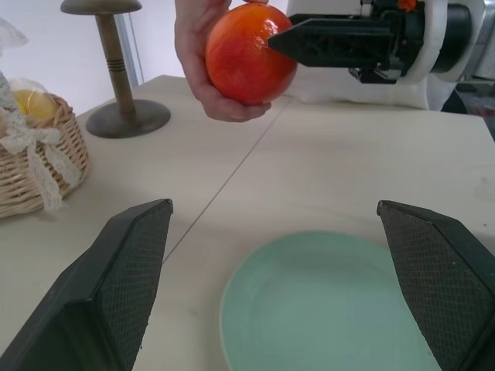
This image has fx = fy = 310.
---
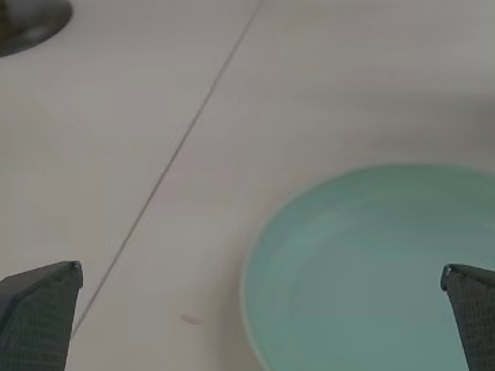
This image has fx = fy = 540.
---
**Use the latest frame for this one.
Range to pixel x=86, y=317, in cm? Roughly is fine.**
Pixel x=86, y=317 sits about 28 centimetres away.

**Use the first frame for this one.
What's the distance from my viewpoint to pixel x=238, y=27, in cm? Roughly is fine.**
Close to 22 centimetres.

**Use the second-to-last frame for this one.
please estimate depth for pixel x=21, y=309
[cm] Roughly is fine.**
I'd estimate 28 centimetres.

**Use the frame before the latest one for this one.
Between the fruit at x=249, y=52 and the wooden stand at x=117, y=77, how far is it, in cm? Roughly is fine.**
Somewhere around 42 centimetres.

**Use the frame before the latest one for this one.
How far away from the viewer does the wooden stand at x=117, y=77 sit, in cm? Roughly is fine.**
55 centimetres.

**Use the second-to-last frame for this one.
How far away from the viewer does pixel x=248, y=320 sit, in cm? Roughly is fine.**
Approximately 26 centimetres.

